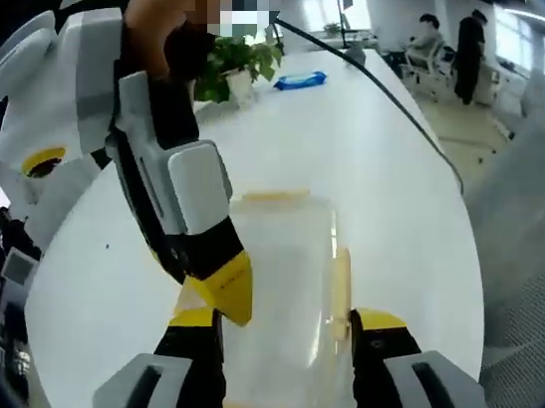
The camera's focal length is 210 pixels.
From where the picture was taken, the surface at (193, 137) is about 81 millimetres away.
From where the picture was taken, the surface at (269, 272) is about 215 millimetres away.
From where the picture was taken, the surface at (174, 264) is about 142 millimetres away.
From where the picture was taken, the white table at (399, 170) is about 265 millimetres away.
